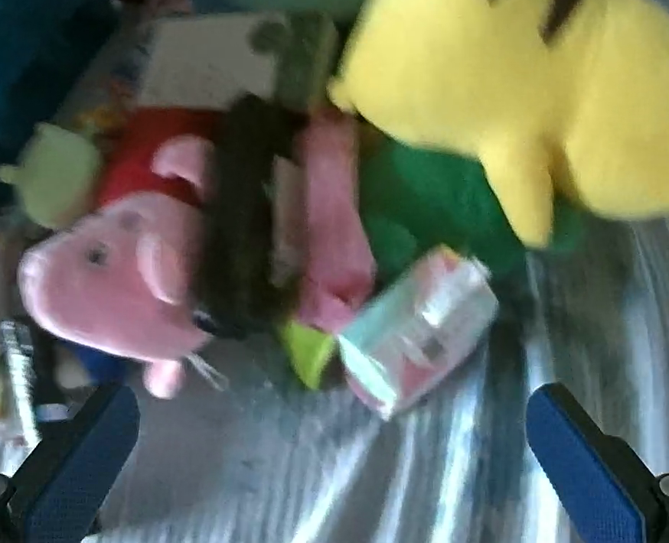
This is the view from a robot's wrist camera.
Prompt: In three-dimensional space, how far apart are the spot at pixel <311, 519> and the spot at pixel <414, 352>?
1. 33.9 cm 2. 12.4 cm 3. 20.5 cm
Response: 2. 12.4 cm

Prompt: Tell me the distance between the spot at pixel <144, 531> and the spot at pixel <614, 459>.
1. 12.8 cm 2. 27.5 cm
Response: 2. 27.5 cm

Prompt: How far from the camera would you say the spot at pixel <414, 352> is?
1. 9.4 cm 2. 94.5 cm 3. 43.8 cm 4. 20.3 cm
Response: 4. 20.3 cm

